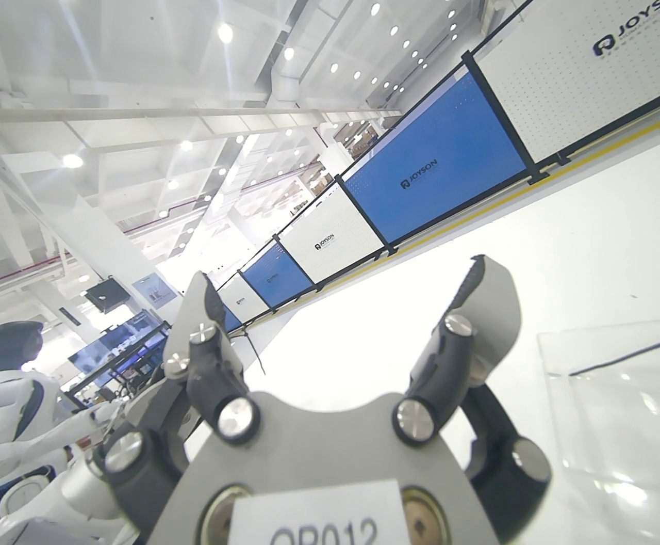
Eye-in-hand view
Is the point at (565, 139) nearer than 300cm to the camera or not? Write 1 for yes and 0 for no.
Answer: 1
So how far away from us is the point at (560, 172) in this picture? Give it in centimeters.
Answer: About 163.3cm.
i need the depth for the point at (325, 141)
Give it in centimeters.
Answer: About 738.2cm.
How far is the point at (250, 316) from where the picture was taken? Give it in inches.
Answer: About 172.5in.
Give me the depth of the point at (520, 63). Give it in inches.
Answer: About 59.6in.
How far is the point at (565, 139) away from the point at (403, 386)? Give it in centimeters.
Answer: About 224.1cm.
